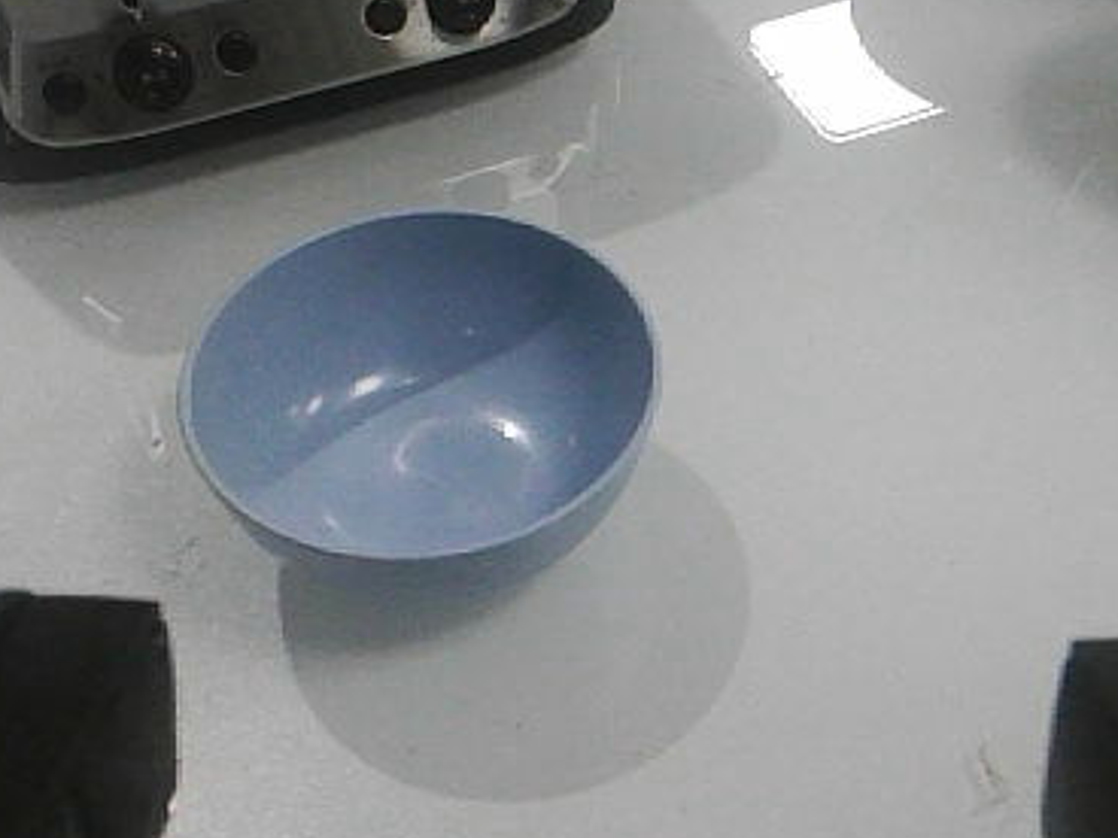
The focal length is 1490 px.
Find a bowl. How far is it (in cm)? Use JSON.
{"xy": [417, 396], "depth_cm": 47.7}
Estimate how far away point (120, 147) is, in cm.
54.2
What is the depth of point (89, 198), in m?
0.559
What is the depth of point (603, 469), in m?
0.430
